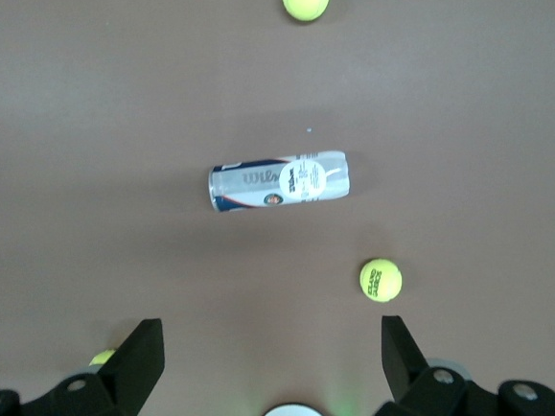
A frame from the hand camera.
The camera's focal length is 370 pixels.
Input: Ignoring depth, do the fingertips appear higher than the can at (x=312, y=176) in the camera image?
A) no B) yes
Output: A
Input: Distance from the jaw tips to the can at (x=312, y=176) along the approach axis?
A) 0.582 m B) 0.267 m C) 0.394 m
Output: C
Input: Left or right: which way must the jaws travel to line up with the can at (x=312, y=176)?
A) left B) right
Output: B
